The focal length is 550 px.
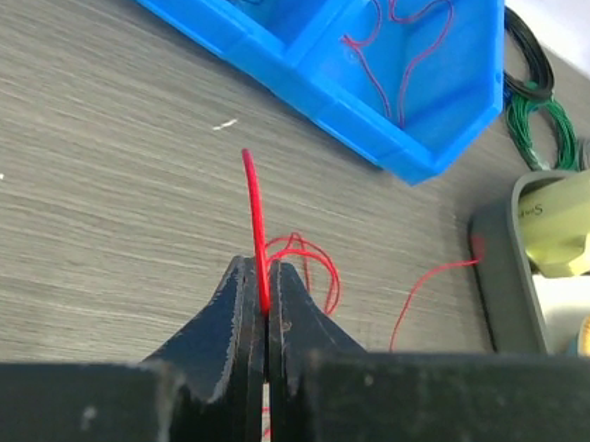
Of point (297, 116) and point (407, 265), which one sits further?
point (407, 265)

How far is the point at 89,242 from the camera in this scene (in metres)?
0.316

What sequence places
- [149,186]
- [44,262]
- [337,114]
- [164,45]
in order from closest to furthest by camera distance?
[44,262], [149,186], [164,45], [337,114]

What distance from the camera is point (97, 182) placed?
1.078 feet

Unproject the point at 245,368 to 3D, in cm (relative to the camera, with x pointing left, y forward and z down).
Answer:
(0.8, 8.4, 2.2)

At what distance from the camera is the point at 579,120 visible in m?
0.789

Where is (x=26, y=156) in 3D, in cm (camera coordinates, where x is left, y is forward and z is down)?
(15.3, 30.7, -3.6)

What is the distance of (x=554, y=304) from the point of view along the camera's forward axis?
52.1 cm

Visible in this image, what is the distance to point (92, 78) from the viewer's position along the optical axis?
1.134ft

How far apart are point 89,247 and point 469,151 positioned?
16.48 inches

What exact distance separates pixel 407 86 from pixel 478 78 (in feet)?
0.294

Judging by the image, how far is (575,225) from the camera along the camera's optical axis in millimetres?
481

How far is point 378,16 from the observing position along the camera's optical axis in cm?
55.3

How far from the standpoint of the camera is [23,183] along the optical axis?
0.990 ft

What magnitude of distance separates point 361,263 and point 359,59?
0.649ft

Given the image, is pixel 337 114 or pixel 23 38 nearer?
pixel 23 38

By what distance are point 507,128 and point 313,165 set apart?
1.052 feet

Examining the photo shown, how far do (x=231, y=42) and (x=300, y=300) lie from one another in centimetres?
29.7

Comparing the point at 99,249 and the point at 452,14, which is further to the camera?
the point at 452,14

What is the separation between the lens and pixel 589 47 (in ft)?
2.744

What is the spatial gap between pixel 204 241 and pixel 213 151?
6.7cm

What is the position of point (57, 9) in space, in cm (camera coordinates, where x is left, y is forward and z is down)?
(15.2, 34.4, -13.6)

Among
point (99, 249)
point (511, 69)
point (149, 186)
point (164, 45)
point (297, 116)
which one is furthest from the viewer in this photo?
point (511, 69)
